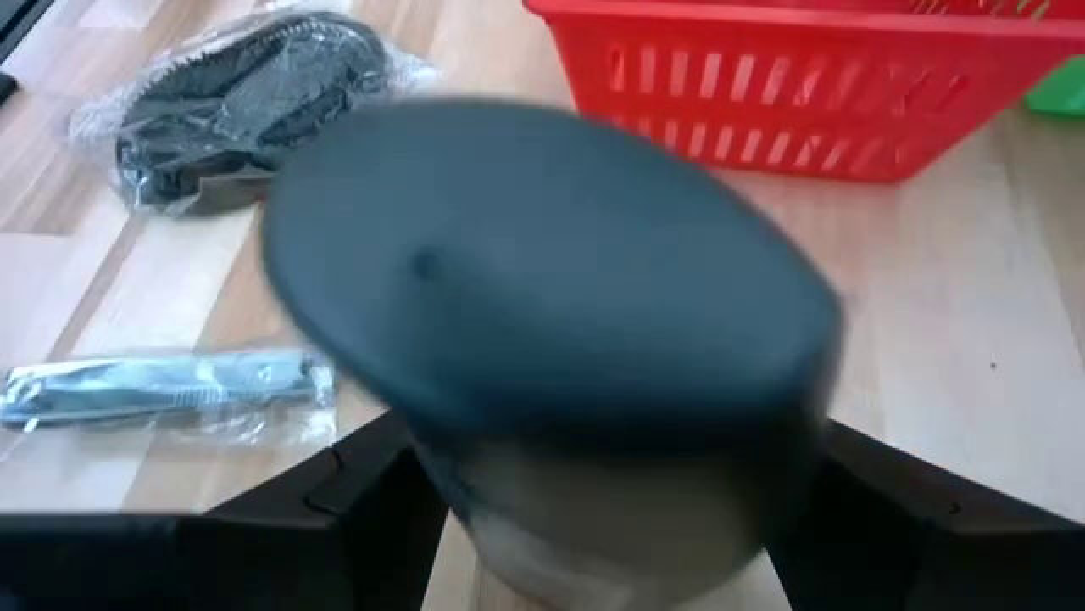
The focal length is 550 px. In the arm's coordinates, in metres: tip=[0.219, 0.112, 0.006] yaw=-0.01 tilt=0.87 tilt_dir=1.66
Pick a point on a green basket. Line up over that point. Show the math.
Green basket: at (1057, 95)
Where the gripper would land: (598, 434)
Error right in the image ≈ 0.128 m
Error up in the image ≈ 0.086 m
Image right, in the arm's axes = (cos(yaw), sin(yaw)) = (cos(-0.01), sin(-0.01)) = (1.000, -0.010)
Image up, in the arm's axes = (-sin(yaw), cos(yaw)) = (0.010, 1.000)
Move = error right · image right + error up · image up = 0.128 · (1.000, -0.010) + 0.086 · (0.010, 1.000) = (0.129, 0.085) m
Goal = tip + move = (0.219, 0.112) + (0.129, 0.085) = (0.348, 0.197) m
Length of the move = √(0.129² + 0.085²) = 0.154 m
Lined up before the move (within 0.02 m)? 0.154 ≥ 0.02, so no
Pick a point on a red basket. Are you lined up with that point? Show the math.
Red basket: at (816, 87)
Where the gripper would land: (598, 434)
Error right in the image ≈ 0.051 m
Error up in the image ≈ 0.063 m
Image right, in the arm's axes = (cos(yaw), sin(yaw)) = (cos(-0.01), sin(-0.01)) = (1.000, -0.010)
Image up, in the arm's axes = (-sin(yaw), cos(yaw)) = (0.010, 1.000)
Move = error right · image right + error up · image up = 0.051 · (1.000, -0.010) + 0.063 · (0.010, 1.000) = (0.052, 0.062) m
Goal = tip + move = (0.219, 0.112) + (0.052, 0.062) = (0.271, 0.174) m
Length of the move = √(0.052² + 0.062²) = 0.081 m
Lined up (within 0.02 m)? 0.081 ≥ 0.02, so no
